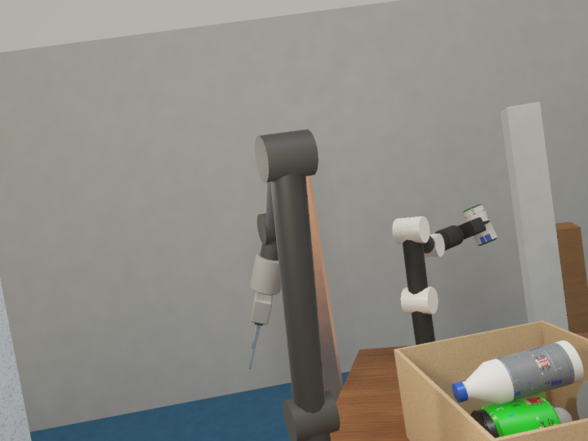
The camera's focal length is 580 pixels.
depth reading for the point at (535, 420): 0.87 m
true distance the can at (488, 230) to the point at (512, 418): 1.01 m
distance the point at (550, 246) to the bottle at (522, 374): 1.71 m
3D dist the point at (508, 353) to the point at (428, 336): 0.32 m
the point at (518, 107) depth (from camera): 2.40 m
